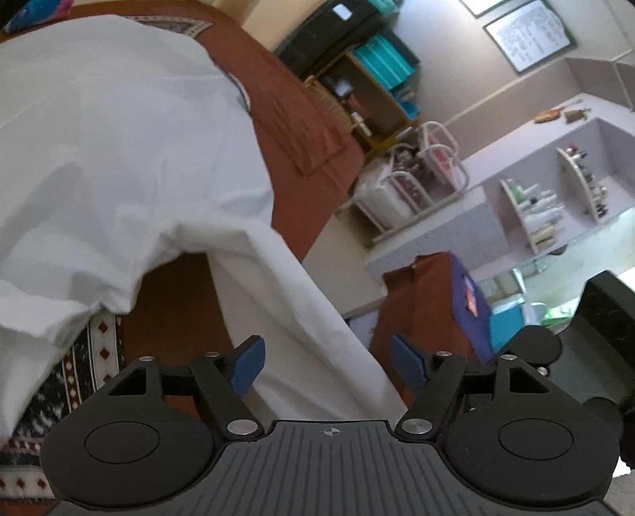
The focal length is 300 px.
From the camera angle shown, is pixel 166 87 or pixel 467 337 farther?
pixel 467 337

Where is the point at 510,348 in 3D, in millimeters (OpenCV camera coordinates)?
(137, 59, 188)

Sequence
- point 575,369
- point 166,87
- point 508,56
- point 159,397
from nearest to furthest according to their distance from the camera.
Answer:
point 159,397 → point 575,369 → point 166,87 → point 508,56

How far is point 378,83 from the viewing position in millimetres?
1443

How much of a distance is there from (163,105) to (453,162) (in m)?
1.513

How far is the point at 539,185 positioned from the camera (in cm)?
130.9

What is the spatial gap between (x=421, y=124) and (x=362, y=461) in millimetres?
2047

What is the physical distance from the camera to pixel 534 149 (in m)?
1.217

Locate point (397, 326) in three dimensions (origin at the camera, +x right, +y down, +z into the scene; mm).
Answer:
(209, 169, 883)

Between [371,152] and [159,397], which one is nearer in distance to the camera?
[159,397]

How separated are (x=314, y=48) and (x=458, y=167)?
1.070 metres

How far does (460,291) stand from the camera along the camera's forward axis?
81.6cm

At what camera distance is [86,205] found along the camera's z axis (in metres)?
0.171

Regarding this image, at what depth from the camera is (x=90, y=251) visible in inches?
6.62

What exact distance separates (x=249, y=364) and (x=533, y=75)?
2181mm

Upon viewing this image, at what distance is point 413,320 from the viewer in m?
0.816

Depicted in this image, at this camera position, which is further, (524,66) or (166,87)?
(524,66)

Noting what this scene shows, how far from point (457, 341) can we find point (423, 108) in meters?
1.618

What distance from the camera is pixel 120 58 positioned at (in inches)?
8.05

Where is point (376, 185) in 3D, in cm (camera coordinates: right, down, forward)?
(27.3, -47.5, 162.6)

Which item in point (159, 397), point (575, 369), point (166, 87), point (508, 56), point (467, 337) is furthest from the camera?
point (508, 56)

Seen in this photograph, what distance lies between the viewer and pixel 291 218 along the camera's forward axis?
430mm

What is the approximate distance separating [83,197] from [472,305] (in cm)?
94.4
